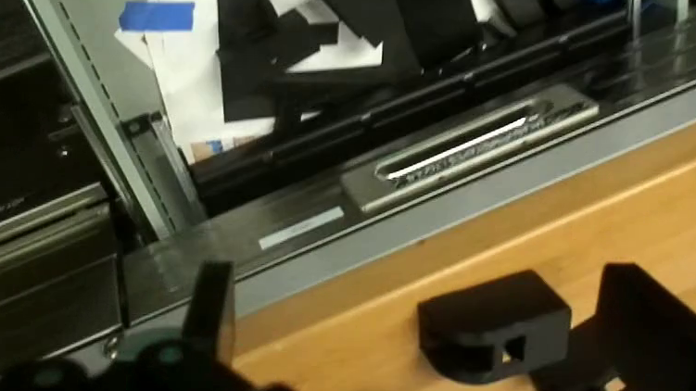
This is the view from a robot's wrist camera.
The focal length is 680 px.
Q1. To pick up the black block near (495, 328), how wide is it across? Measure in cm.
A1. About 5.8 cm across.

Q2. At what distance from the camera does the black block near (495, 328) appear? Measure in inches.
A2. About 16.0 in.

